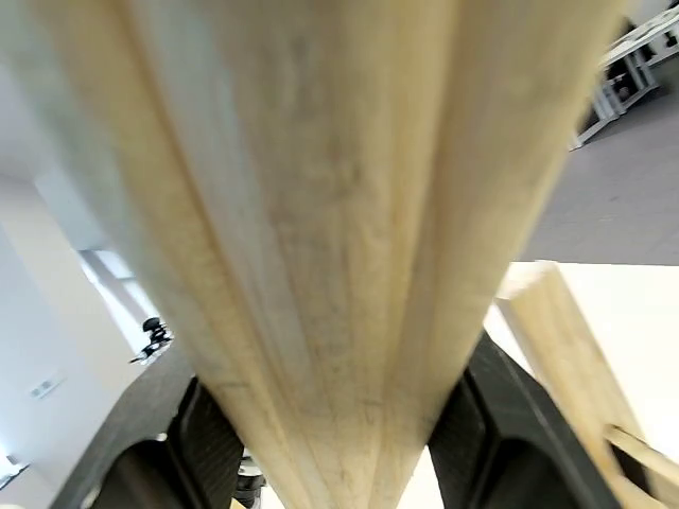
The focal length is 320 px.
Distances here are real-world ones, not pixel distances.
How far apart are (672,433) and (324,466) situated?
1.245ft

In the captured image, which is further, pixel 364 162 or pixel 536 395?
pixel 536 395

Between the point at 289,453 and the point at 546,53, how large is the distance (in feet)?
0.255

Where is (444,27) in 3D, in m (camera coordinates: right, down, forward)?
(0.010, -0.023, 0.030)

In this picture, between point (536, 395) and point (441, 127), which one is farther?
point (536, 395)

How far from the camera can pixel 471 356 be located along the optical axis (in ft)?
0.205

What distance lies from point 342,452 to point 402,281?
0.143 ft

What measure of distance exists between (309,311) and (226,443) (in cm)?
4.1

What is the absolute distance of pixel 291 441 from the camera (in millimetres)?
67

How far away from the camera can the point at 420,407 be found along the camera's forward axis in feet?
0.203

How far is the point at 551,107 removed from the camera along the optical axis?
0.109 ft

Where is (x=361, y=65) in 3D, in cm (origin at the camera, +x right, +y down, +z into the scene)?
(0.2, -1.9, 3.0)

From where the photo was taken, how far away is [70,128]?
3.4 cm

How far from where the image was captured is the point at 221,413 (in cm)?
6.5

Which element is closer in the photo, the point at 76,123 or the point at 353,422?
the point at 76,123

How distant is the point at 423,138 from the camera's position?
3.5cm

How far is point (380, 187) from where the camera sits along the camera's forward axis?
3.7cm

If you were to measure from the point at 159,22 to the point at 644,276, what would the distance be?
62.8cm

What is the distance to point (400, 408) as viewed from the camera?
2.41 inches

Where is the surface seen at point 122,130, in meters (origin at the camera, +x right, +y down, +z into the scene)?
(-0.023, -0.015, 0.034)
